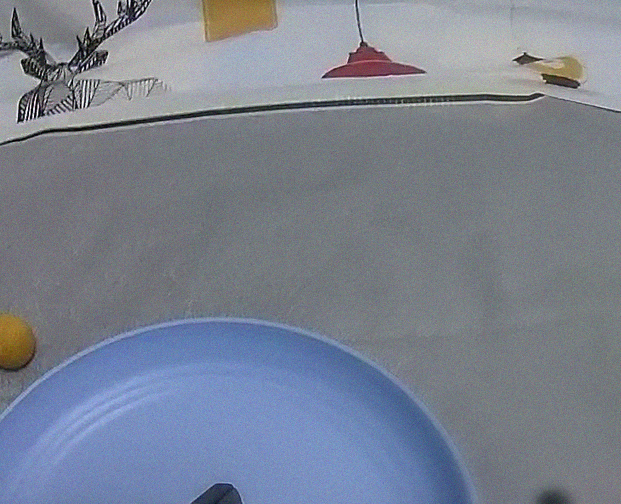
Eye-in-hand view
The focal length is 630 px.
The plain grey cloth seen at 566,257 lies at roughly 0.33m from the camera.
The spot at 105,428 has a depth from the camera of 0.25m.
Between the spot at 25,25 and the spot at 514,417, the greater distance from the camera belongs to the spot at 25,25.
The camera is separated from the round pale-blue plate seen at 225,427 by 0.25m.
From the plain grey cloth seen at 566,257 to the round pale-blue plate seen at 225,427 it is 0.20m.
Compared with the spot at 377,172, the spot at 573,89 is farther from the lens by 0.07m.
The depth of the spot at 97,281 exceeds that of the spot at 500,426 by 0.07m.
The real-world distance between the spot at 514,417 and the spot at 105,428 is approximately 0.17m.
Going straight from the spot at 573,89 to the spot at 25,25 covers 0.45m.
